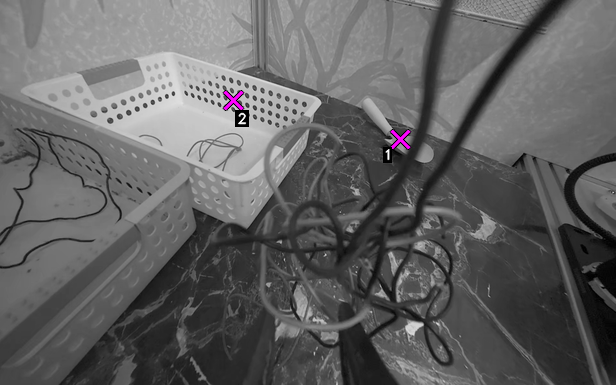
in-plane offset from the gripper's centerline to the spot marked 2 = left: 0.13 m; up: 0.05 m
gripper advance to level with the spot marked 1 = 0.37 m
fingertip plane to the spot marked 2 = 0.35 m
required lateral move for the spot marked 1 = right
